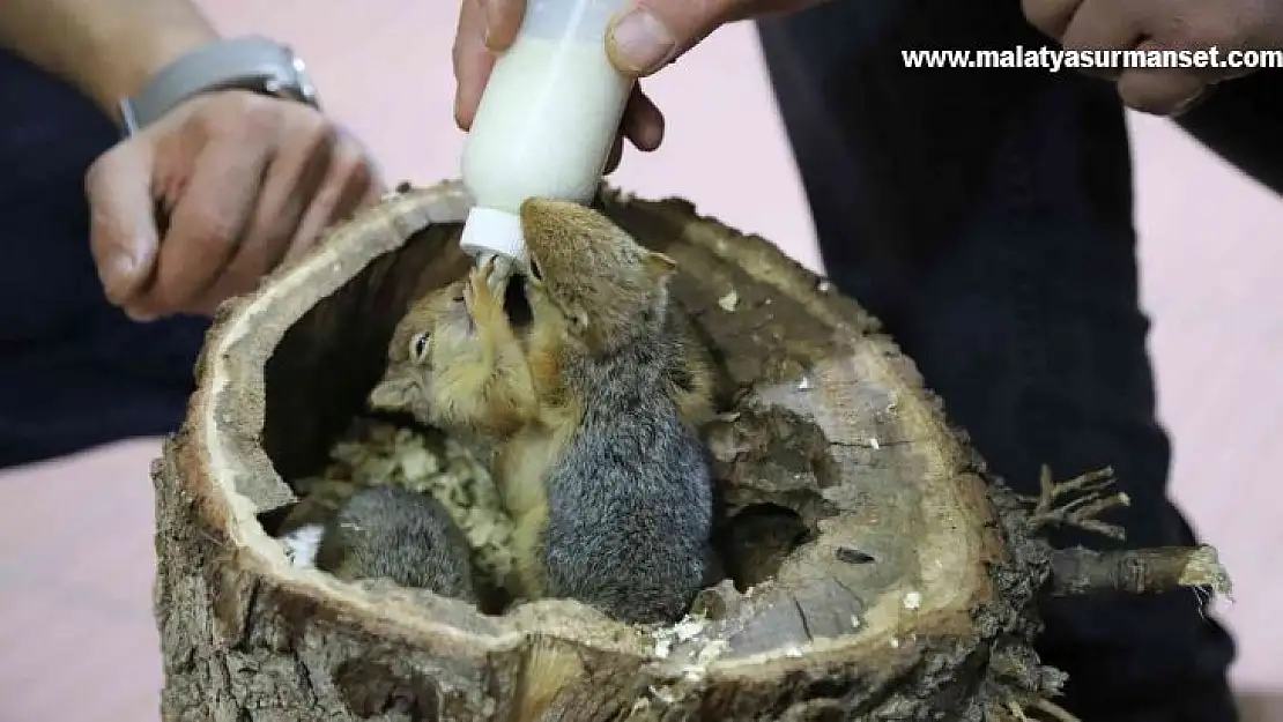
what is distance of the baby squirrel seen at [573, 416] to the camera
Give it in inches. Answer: about 21.9 inches
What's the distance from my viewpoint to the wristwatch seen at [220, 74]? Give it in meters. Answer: about 0.661 meters
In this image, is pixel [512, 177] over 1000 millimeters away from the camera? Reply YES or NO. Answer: NO
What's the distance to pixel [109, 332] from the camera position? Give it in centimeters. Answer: about 71.1 centimeters
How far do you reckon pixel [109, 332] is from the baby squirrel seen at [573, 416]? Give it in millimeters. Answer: about 235 millimeters
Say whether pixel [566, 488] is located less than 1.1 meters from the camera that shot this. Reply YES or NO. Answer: YES
